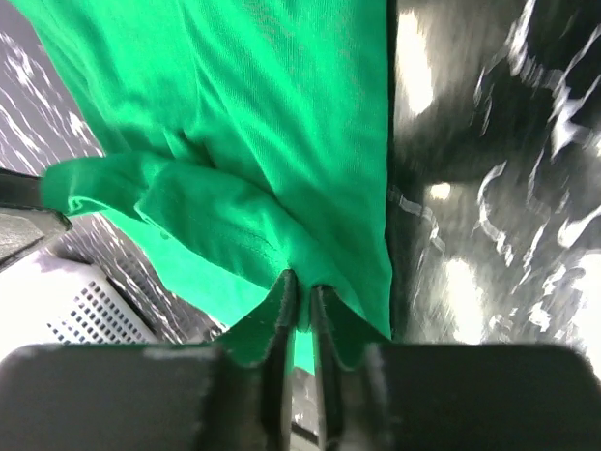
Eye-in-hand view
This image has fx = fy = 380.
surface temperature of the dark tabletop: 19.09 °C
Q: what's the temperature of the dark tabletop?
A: 19.09 °C
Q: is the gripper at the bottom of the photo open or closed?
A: pretty much closed
Q: Estimate the extra distance from the camera to the spot at column 131, row 281 compared with the spot at column 452, row 169. Measure in inches. Just the number.
A: 13.3
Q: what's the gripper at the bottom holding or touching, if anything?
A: it's pinching a fold of green fabric.
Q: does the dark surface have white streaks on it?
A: yes, it does
Q: which of the spot at column 30, row 57 and the green t-shirt at column 265, row 107 does the camera see from farther away
A: spot at column 30, row 57
Q: So how much further back is the spot at column 56, row 100 than the spot at column 374, row 26, then? Measure in inches. Just the number.
A: 6.1
Q: Can you tell how far the spot at column 489, row 213 is from the camera? Measure in inches. Just the number.
A: 5.1
